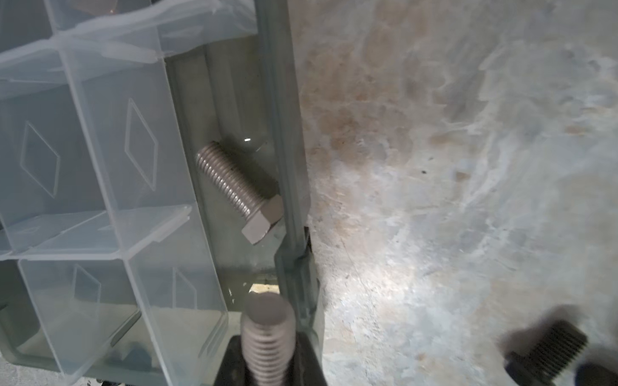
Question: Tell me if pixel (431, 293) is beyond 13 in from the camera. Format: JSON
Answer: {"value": false}

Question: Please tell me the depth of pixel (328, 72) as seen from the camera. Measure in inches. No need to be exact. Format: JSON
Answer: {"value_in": 5}

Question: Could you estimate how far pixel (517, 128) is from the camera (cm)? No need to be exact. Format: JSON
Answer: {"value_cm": 12}

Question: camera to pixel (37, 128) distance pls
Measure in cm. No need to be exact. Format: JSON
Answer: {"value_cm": 12}

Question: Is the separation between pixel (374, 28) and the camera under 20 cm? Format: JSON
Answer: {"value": true}

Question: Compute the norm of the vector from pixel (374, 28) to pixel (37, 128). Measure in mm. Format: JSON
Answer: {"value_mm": 164}

